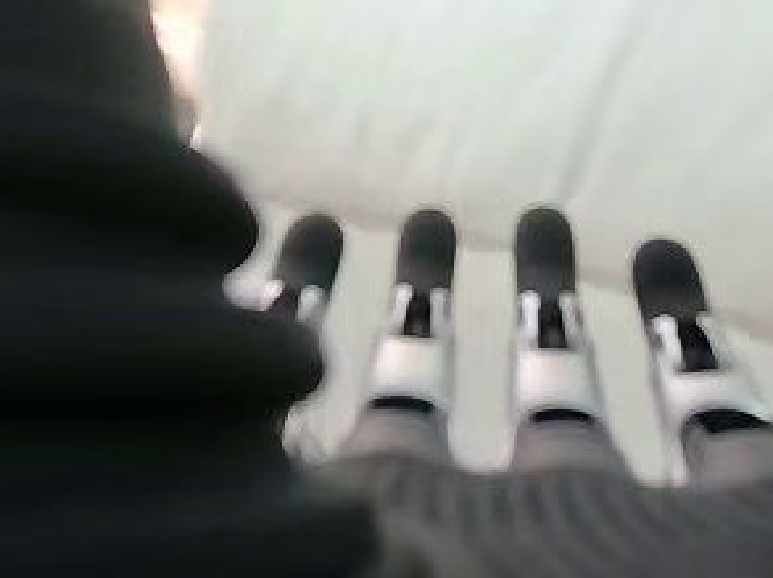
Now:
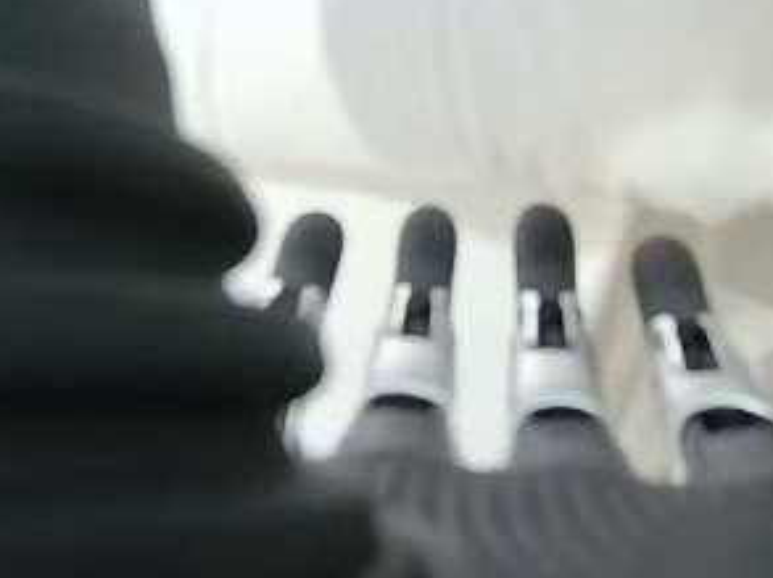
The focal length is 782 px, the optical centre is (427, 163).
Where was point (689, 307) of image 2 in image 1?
on the gripper
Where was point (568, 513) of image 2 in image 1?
on the gripper
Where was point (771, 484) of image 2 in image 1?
on the gripper
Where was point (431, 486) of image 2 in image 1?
on the gripper
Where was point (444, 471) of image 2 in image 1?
on the gripper
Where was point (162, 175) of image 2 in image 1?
on the gripper
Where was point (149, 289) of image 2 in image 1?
on the gripper
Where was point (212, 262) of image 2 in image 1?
on the gripper
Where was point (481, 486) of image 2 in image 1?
on the gripper
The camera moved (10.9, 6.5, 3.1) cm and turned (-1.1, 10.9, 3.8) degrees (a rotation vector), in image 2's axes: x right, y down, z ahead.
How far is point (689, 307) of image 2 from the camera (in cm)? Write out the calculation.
Match in image 1: it moves with the camera, so can't triangulate
Estimated depth ≈ 12.9 cm
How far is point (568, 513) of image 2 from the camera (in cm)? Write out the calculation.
Match in image 1: it moves with the camera, so can't triangulate
Estimated depth ≈ 8.1 cm
